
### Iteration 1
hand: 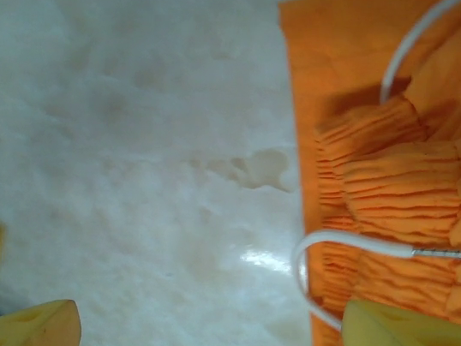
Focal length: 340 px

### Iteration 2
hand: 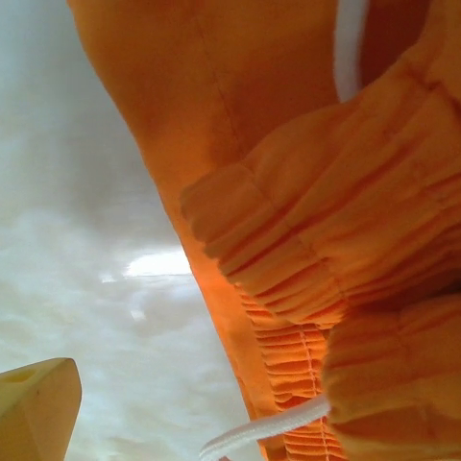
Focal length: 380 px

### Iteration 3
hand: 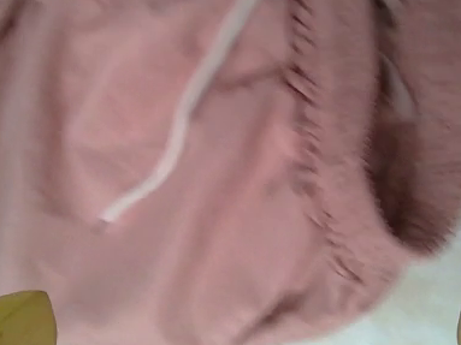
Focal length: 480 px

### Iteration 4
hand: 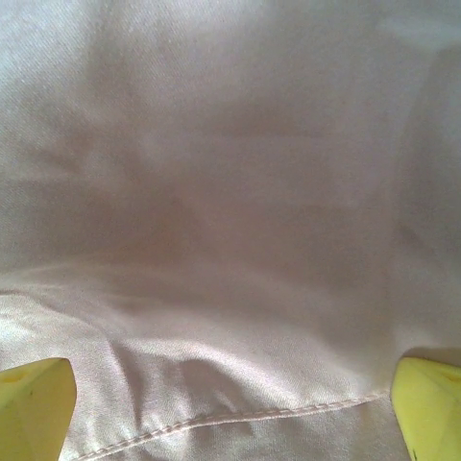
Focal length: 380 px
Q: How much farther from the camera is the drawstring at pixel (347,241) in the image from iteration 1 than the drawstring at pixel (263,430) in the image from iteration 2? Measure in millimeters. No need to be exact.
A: 60 millimeters
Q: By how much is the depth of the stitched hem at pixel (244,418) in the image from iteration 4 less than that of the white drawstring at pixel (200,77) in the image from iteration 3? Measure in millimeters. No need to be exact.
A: 129 millimeters
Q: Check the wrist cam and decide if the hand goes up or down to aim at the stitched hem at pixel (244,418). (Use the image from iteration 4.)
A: down
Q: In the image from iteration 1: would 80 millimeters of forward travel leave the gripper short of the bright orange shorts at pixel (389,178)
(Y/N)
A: N
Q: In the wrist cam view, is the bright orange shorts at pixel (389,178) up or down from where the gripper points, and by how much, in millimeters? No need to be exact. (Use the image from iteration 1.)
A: up: 19 millimeters
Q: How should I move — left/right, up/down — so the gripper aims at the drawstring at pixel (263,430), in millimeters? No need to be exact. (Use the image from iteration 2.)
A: right: 7 millimeters / down: 18 millimeters
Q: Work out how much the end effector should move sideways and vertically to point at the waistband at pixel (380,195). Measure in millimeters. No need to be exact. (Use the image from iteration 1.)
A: right: 69 millimeters / up: 11 millimeters
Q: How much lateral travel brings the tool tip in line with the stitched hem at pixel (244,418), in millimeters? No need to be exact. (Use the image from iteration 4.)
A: right: 2 millimeters
